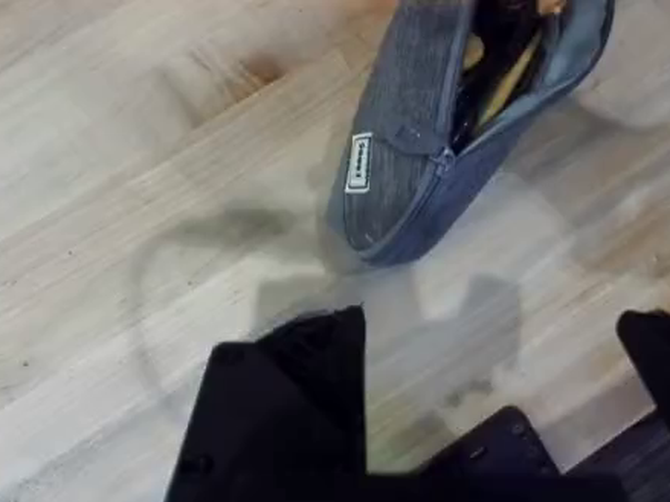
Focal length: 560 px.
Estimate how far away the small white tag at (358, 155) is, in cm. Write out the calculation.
Actual size ≈ 3.8 cm
Endpoints: (356, 193), (360, 132)
Size in the image = √((360 − 356)² + (193 − 132)²) = 61 px
Distance = focal length × actual size ÷ size in the image = 560 × 3.8 ÷ 61 = 34.9 cm
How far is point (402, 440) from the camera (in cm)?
40.7
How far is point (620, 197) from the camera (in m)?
0.422
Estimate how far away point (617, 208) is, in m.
0.422
